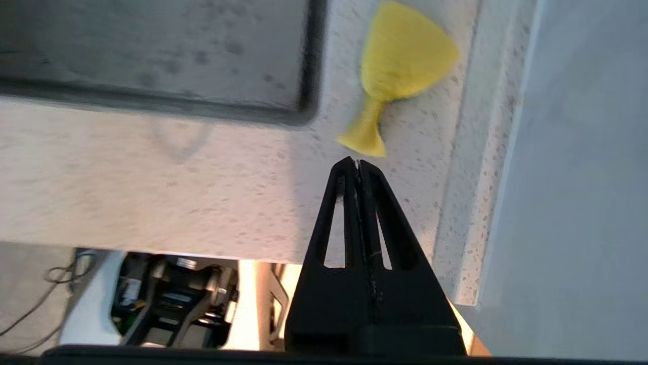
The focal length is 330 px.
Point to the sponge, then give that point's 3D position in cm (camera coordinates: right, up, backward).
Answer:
(400, 71), at (5.1, 7.5, -21.9)

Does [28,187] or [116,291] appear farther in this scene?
[116,291]

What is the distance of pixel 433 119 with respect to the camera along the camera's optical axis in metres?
0.240

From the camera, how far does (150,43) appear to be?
0.431 meters

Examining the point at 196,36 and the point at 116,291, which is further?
the point at 116,291

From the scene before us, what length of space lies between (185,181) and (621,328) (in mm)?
258

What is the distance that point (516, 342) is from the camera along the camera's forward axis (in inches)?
7.36

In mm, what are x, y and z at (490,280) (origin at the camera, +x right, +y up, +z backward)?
(111, -65, -216)

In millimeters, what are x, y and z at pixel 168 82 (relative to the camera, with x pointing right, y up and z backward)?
(-210, 135, -435)

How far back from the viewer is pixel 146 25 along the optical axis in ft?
1.402

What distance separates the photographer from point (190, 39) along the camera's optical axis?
433 millimetres

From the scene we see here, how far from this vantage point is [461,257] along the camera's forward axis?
0.225m

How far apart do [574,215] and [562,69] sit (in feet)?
0.266

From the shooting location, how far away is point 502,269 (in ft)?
0.680

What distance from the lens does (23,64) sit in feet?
1.388

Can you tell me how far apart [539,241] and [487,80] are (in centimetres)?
10.4

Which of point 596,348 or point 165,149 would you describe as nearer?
point 596,348

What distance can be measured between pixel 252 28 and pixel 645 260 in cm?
44.9
